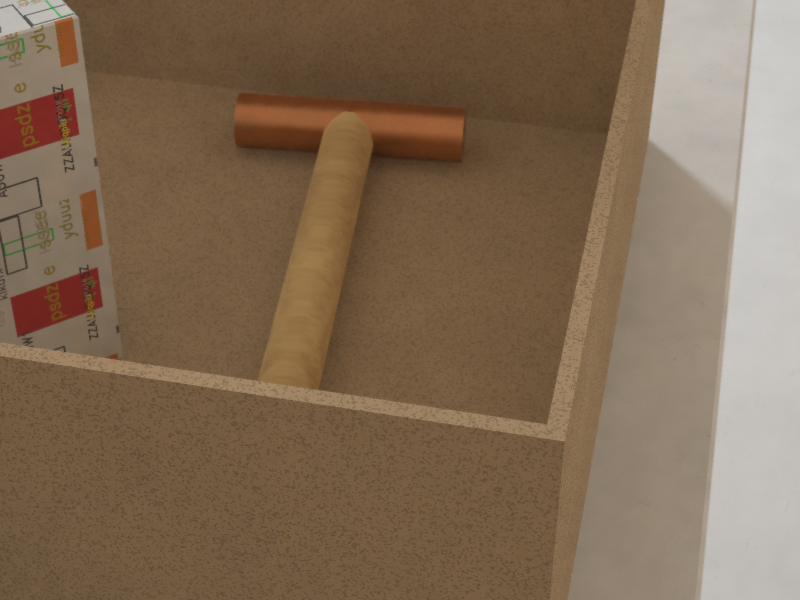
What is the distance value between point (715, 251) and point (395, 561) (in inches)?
13.57

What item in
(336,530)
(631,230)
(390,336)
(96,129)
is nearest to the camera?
(336,530)

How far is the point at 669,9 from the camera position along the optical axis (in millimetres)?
934

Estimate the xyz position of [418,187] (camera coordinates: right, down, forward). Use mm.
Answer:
(9, -54, 795)

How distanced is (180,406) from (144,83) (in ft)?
1.474

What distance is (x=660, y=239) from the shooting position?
2.527 feet

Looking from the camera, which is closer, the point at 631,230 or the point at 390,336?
the point at 390,336

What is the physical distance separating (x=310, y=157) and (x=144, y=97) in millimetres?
102

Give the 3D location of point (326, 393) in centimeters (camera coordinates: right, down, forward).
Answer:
(-1.9, 2.4, 43.7)

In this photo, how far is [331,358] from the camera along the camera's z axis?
2.297ft

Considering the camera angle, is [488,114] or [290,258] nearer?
[290,258]

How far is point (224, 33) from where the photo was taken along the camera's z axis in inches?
33.14

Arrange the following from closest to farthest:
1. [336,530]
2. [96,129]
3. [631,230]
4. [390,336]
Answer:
1. [336,530]
2. [390,336]
3. [631,230]
4. [96,129]

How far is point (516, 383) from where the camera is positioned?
68.9 cm

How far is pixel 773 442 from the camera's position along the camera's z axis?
1598 millimetres

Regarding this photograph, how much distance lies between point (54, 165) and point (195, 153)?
7.63 inches

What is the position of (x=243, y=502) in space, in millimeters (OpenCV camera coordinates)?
(-43, 56, 464)

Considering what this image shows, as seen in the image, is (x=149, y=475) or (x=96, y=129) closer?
(x=149, y=475)

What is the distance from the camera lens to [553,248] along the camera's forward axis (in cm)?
75.9

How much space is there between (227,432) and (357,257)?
0.312 metres

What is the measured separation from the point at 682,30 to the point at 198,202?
0.300m

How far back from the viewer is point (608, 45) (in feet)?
2.625

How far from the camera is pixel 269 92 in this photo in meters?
0.859
